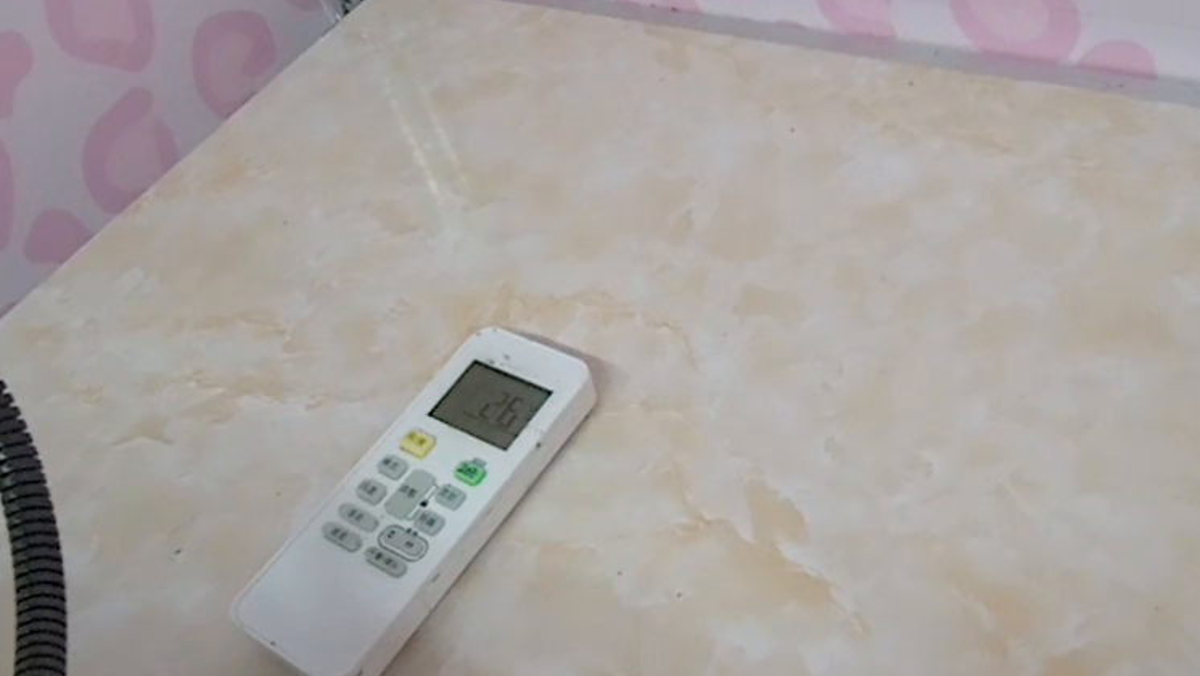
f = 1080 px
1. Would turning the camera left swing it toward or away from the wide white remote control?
toward
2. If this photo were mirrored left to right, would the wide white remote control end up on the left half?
no
